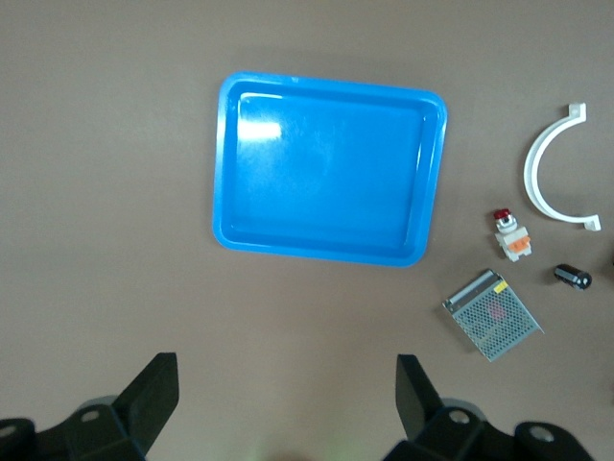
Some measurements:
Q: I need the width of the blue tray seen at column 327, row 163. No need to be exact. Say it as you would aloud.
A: Thirteen inches
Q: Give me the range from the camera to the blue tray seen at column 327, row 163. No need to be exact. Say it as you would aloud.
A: Twenty-three inches
